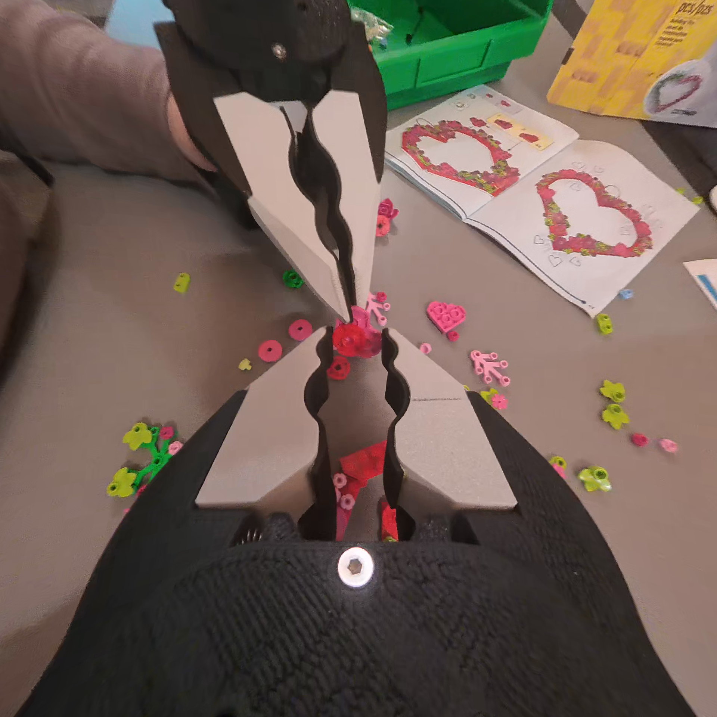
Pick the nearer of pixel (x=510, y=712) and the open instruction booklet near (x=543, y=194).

Pixel (x=510, y=712)

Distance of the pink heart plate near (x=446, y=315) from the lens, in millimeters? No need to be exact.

About 212 mm

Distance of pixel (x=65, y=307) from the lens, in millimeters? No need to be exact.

About 213 mm

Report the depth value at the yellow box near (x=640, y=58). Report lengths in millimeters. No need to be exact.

About 271 mm

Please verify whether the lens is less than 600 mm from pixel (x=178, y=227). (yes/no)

Yes

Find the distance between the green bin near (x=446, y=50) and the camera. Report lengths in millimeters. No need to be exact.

About 268 mm

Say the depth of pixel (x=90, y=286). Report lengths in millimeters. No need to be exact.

About 221 mm

